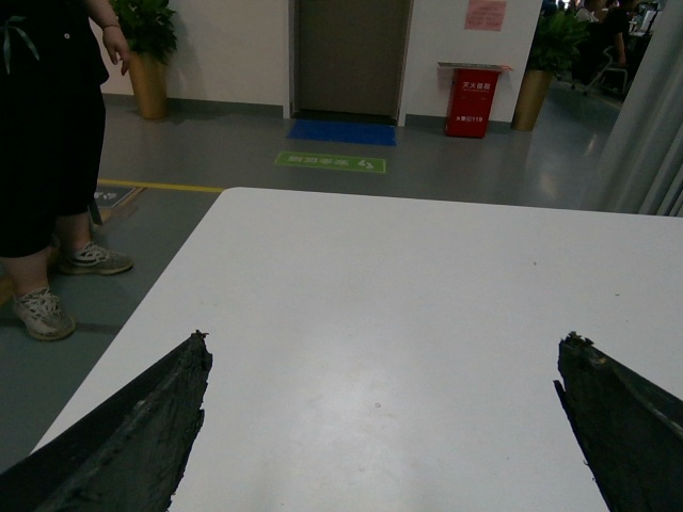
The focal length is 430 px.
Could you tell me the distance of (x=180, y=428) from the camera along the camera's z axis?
0.08 m

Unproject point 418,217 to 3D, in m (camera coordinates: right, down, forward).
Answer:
(0.122, -0.071, 0.670)

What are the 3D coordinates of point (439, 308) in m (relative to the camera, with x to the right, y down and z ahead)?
(0.108, 0.051, 0.469)

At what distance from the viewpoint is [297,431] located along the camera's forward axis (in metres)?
0.32

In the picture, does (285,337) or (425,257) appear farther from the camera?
(425,257)

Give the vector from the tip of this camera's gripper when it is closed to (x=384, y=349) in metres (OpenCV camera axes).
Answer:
(0.032, 0.061, 0.305)

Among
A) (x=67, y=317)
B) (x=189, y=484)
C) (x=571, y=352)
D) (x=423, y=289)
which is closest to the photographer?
(x=571, y=352)

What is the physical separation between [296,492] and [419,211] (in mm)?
499

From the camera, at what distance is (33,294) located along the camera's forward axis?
1.25 metres

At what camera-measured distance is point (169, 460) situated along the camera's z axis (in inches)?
3.20

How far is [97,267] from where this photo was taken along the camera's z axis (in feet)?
4.95

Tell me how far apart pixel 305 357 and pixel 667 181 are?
1.05 m

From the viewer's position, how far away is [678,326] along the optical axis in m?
0.47

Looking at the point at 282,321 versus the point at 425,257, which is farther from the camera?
the point at 425,257

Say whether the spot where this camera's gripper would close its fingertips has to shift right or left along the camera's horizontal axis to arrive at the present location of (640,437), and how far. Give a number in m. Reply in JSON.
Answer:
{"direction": "right", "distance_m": 0.044}

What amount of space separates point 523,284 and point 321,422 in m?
0.32

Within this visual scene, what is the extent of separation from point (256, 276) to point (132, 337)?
0.505ft

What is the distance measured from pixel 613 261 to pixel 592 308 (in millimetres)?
138

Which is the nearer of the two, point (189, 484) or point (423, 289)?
point (189, 484)

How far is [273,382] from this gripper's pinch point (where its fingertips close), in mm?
281

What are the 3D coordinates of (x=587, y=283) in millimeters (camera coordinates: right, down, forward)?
(310, 26, 533)

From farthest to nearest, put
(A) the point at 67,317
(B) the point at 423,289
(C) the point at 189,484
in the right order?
(A) the point at 67,317, (B) the point at 423,289, (C) the point at 189,484

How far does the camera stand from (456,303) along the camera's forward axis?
0.48m

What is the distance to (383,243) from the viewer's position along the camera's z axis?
0.59 m

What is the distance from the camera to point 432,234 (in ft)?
2.06

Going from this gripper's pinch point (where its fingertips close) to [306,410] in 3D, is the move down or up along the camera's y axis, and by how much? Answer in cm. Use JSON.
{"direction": "down", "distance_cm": 9.6}

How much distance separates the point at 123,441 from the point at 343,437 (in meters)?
0.27
